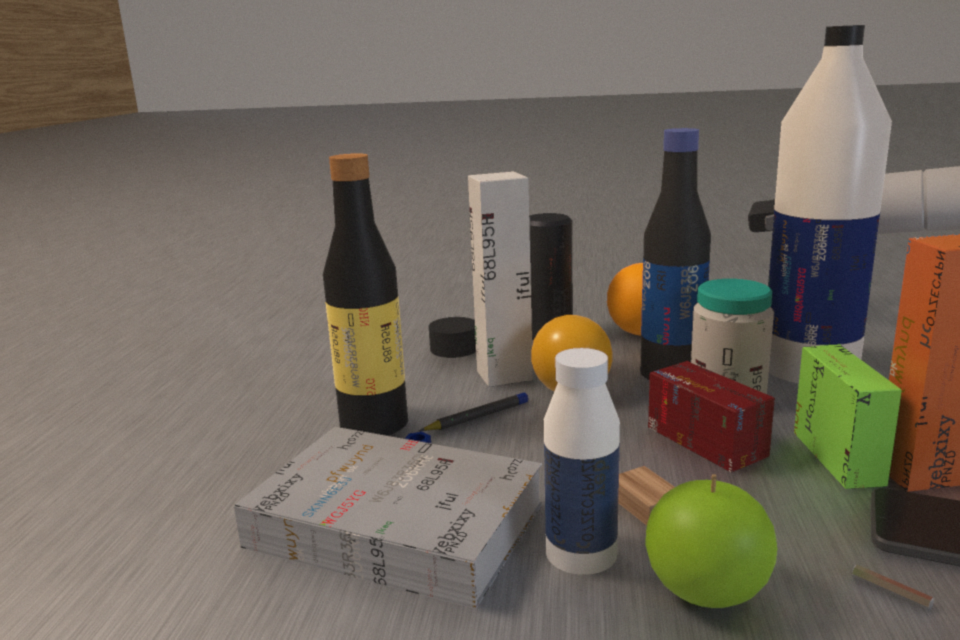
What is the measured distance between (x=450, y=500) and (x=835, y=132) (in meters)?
0.438

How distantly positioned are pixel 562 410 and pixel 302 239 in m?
1.019

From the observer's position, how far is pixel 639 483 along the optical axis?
0.539 m

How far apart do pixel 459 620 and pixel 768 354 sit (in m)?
0.373

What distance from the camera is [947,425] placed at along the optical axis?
1.739ft

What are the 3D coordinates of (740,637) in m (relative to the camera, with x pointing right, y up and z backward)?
(0.141, -0.171, -0.419)

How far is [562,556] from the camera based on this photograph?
476 mm

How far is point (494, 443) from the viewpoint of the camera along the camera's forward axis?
637 millimetres

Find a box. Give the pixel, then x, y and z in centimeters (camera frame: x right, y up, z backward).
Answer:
(846, 415), at (25.6, -6.7, -54.3)

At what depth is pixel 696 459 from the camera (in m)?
0.599

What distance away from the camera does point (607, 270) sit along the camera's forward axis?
3.638 feet

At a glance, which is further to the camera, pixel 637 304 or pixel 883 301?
pixel 883 301

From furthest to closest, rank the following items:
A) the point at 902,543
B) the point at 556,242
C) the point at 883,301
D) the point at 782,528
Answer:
the point at 883,301 > the point at 556,242 > the point at 782,528 > the point at 902,543

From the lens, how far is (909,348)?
529 mm

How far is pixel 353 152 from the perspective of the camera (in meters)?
2.582

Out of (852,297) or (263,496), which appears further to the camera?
(852,297)

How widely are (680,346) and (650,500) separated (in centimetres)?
23.2

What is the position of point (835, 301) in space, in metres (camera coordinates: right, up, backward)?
(0.314, 0.016, -0.688)
